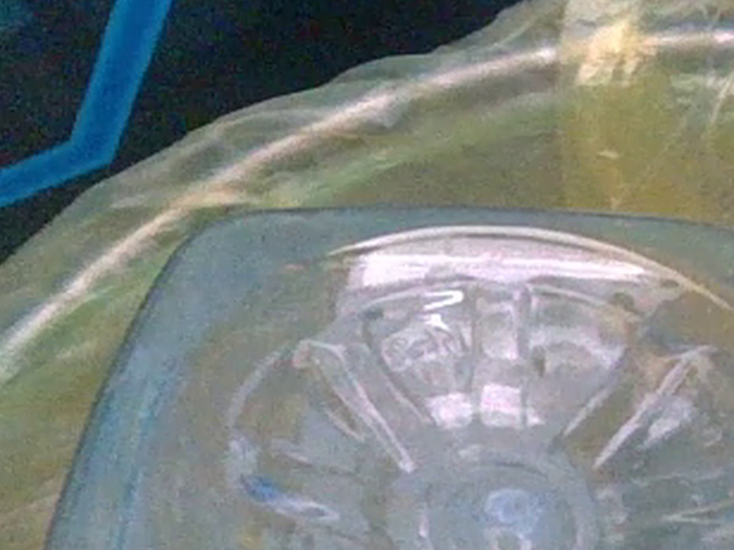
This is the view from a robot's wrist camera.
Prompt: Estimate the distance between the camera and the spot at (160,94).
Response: approx. 36.8 centimetres

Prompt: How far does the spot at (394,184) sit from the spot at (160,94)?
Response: approx. 22.3 centimetres

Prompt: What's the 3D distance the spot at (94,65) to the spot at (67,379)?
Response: approx. 21.2 centimetres

